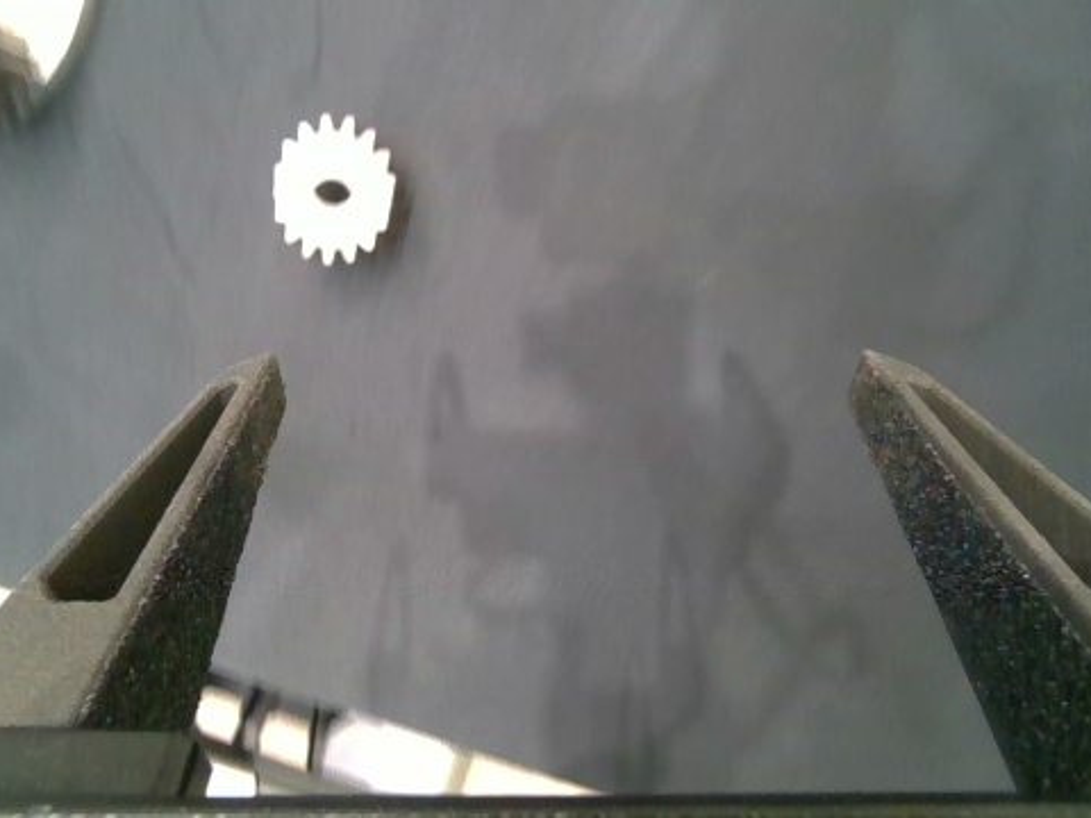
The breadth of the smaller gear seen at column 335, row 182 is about four centimetres.
